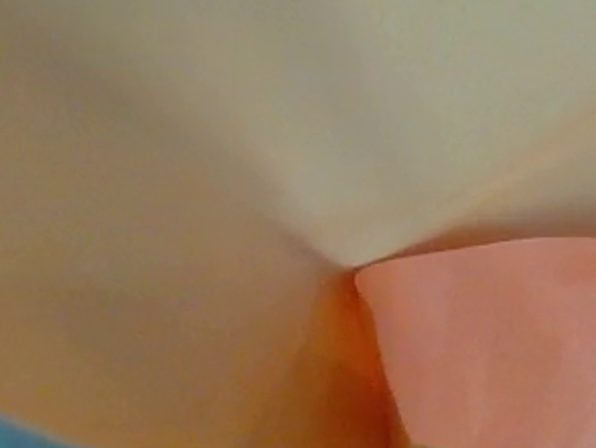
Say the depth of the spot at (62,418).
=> The camera is 8.8 centimetres from the spot at (62,418).
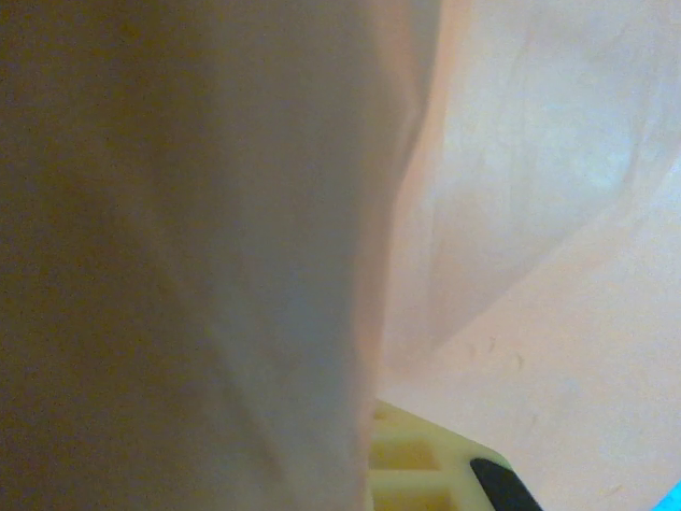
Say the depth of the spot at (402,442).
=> The camera is 7.5 centimetres from the spot at (402,442).
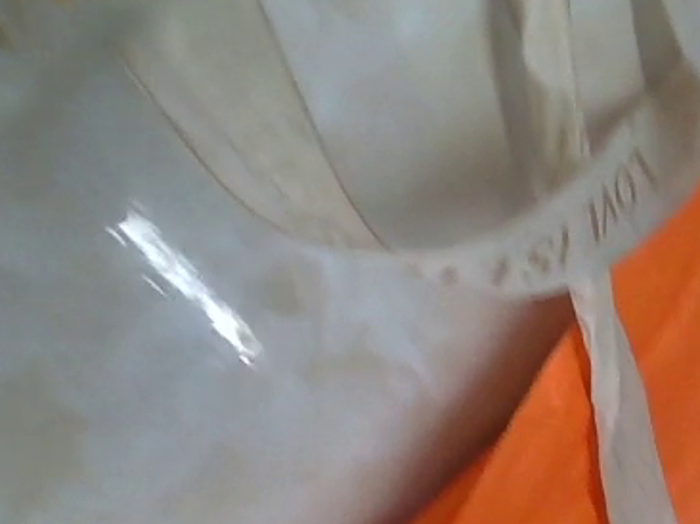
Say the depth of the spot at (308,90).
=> The camera is 13.6 centimetres from the spot at (308,90).
